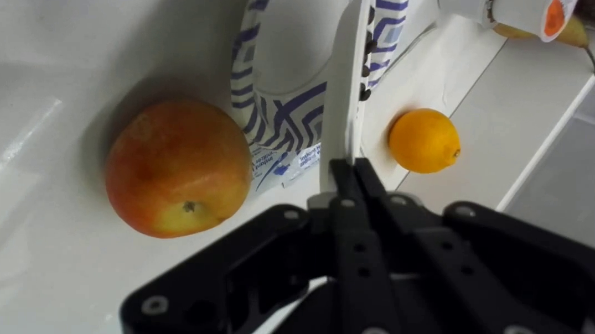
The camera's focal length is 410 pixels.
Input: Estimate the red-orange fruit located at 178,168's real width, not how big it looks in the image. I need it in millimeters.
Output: approx. 77 mm
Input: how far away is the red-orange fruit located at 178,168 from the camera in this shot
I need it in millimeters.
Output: approx. 200 mm
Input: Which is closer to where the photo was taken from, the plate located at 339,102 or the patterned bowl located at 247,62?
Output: the plate
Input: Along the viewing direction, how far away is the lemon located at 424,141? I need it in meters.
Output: approx. 0.389 m
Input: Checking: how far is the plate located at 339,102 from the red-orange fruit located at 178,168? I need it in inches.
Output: approx. 3.4 in
